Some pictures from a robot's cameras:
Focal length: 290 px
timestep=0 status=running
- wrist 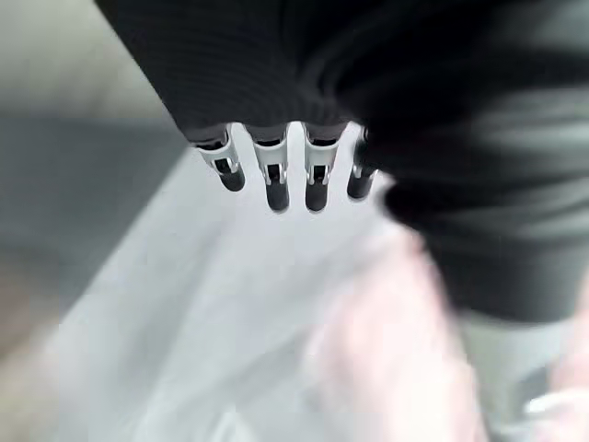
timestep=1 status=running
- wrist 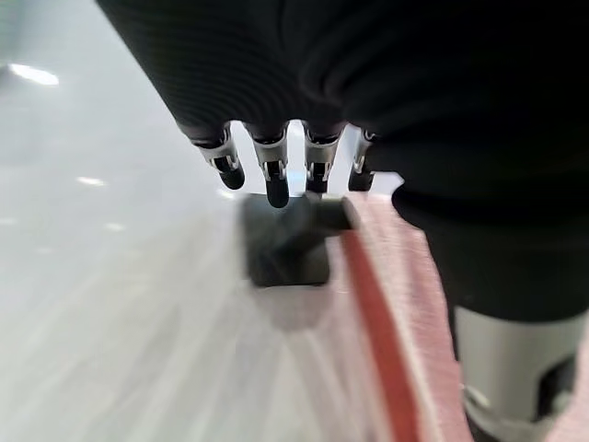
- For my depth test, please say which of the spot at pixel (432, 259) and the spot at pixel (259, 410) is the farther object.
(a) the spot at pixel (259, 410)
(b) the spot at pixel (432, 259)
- a
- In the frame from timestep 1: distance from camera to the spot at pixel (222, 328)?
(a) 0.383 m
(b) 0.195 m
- b
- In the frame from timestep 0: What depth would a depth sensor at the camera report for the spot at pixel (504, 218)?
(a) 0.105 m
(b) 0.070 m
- b
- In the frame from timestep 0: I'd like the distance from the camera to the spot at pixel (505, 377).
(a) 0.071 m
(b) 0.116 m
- b
